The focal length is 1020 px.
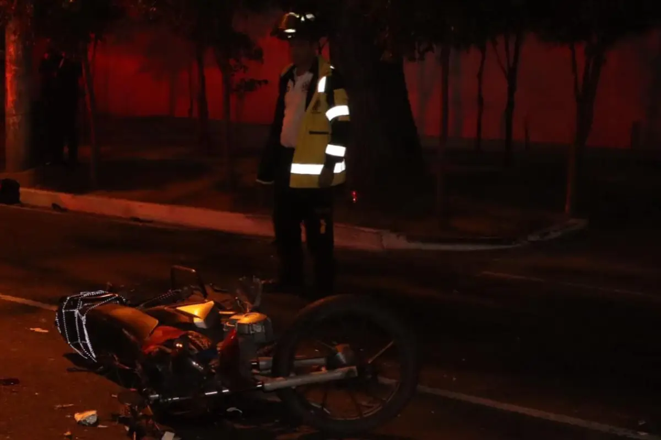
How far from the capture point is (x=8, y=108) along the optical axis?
14.9m

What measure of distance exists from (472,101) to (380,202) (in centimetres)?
919

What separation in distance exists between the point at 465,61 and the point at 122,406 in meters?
16.5

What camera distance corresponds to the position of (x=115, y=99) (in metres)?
27.1

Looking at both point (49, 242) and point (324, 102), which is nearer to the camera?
point (324, 102)

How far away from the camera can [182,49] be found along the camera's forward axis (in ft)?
82.0

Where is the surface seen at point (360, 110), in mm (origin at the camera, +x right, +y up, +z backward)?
(397, 1446, -13500)

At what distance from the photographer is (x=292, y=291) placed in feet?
25.5

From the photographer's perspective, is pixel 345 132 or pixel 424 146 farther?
pixel 424 146

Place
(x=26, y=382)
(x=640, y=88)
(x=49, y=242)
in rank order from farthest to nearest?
(x=640, y=88)
(x=49, y=242)
(x=26, y=382)

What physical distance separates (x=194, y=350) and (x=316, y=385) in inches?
24.3

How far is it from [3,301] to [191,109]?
56.3 ft

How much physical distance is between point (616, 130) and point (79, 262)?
13198mm

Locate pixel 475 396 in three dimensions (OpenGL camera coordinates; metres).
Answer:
(0.85, -1.03, -5.97)

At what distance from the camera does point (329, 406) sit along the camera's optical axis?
17.7ft

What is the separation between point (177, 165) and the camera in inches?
608

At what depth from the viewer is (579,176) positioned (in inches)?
485

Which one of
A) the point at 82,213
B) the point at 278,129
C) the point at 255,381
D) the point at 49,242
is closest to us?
the point at 255,381

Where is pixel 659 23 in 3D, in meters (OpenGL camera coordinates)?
(4.69, 2.80, -14.54)

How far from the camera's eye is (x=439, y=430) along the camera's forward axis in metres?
5.39

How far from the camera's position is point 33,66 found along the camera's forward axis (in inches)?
585

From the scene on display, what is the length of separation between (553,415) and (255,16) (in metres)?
18.2

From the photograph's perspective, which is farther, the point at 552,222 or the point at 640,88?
the point at 640,88
